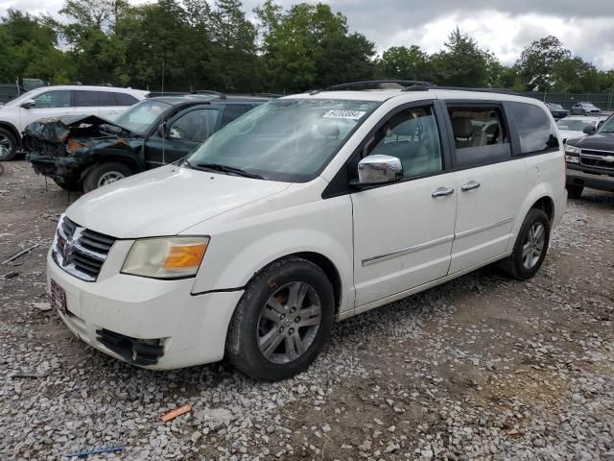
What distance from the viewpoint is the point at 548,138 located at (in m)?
5.18

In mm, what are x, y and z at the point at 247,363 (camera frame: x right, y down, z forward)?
(-343, 761, 2951)

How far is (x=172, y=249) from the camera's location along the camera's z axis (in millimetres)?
2686

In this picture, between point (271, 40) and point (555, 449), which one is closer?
point (555, 449)

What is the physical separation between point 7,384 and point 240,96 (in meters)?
6.87

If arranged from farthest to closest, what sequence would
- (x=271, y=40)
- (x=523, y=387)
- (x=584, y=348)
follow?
(x=271, y=40)
(x=584, y=348)
(x=523, y=387)

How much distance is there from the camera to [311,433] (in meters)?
2.75

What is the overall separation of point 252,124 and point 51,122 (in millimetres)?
4678

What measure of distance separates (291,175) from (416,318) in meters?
1.74

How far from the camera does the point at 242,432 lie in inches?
108

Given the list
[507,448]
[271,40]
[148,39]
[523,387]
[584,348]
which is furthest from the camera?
[271,40]

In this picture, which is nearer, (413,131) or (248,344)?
(248,344)

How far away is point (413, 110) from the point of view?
3826 mm

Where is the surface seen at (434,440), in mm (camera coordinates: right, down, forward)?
(677, 1117, 2746)

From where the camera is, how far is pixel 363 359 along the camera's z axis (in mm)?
3523

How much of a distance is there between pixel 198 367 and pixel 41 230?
13.3ft

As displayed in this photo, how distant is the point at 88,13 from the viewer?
6228 centimetres

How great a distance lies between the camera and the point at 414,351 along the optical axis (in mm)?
3660

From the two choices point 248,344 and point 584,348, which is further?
point 584,348

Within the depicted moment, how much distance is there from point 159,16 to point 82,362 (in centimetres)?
5598

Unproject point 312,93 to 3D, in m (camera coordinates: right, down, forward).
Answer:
(0.04, -1.14, 4.32)

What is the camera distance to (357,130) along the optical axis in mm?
3432

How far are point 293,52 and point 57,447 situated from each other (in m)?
63.8
